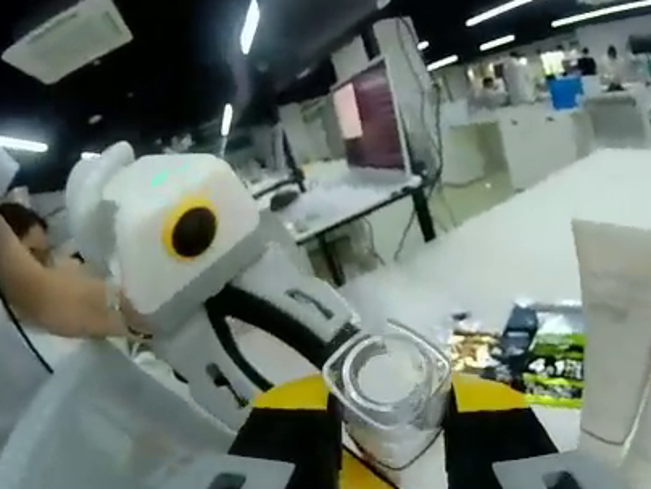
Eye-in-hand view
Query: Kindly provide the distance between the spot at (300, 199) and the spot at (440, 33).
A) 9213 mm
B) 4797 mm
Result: B
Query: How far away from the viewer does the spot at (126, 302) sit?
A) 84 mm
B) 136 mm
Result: B
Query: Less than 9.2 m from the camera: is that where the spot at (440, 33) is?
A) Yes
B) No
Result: A
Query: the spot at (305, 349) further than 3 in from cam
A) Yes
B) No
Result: A
